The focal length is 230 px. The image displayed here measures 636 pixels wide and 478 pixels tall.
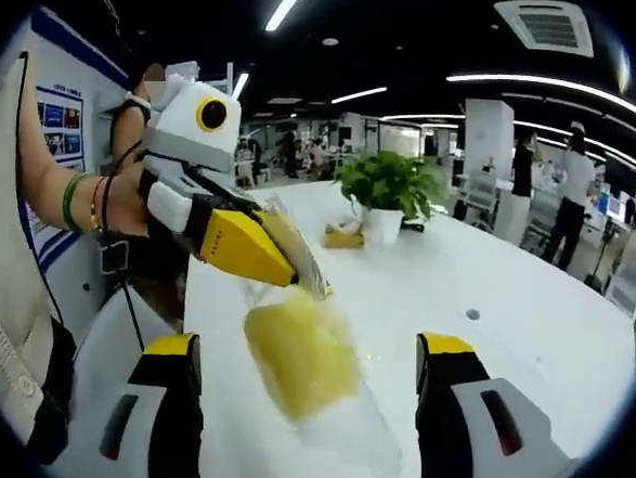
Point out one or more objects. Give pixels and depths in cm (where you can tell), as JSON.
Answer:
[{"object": "clear bag", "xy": [334, 403]}, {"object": "yellow block", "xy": [301, 354], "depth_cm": 9.7}]

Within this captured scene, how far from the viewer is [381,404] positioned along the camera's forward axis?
271mm

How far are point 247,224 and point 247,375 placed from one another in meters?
0.336

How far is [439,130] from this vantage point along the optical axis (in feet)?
15.182

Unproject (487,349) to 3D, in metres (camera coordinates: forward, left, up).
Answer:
(0.326, -0.342, -0.221)

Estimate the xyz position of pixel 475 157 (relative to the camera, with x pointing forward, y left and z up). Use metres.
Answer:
(4.089, -3.613, 1.835)

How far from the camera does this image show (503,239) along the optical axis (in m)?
2.309

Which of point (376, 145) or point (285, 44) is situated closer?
point (285, 44)

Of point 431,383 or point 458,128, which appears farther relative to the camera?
point 458,128

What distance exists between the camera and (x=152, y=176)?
0.117 m

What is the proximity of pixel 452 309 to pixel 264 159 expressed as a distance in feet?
19.807

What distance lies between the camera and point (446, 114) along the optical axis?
421.0 centimetres

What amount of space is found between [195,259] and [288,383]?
734 mm

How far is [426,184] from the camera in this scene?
2.219 ft

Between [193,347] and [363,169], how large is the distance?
719mm

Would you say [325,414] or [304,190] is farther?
[304,190]

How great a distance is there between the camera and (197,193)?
0.113 metres

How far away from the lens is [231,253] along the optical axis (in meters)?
0.103
